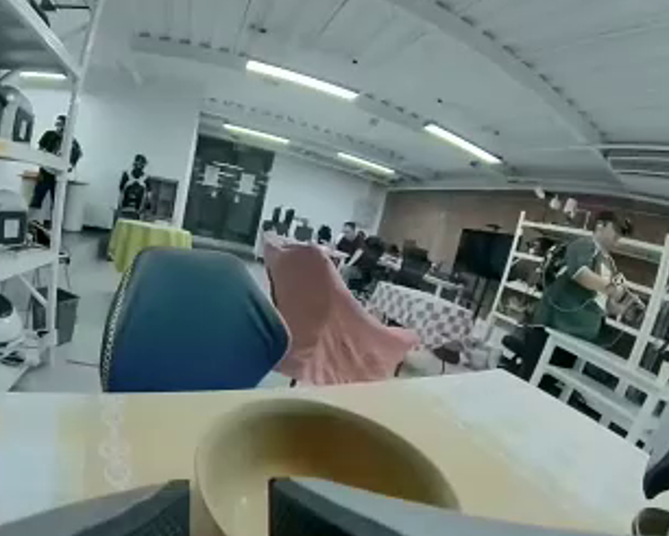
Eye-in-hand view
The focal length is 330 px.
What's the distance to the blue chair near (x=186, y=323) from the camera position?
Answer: 0.58 m
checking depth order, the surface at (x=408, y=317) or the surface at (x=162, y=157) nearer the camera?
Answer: the surface at (x=408, y=317)
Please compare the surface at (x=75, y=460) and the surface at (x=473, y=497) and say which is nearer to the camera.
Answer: the surface at (x=75, y=460)
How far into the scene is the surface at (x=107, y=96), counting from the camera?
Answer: 3.93 m
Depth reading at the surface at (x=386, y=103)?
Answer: 4.51 m
